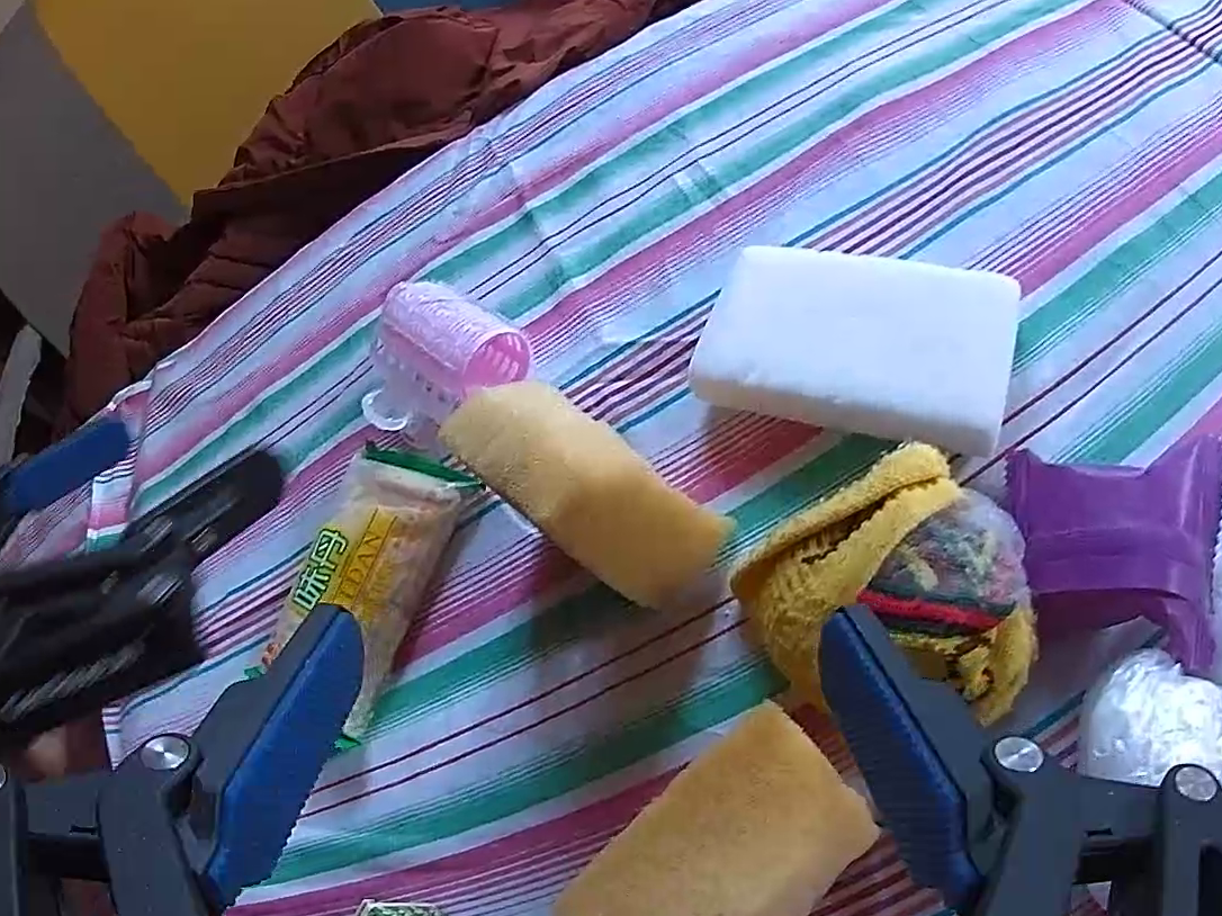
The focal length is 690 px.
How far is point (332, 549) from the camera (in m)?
0.24
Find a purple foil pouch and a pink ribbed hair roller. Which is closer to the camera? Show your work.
Purple foil pouch: pixel (1122, 535), depth ≈ 12.2 cm
Pink ribbed hair roller: pixel (449, 356), depth ≈ 25.2 cm
Compare the depths: 12.2 < 25.2
Answer: purple foil pouch
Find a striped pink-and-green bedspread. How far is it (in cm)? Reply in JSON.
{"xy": [1111, 84], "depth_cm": 21.3}
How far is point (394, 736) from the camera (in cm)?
21.8
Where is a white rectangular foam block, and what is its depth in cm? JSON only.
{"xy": [856, 344], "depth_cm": 19.4}
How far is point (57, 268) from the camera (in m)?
0.83
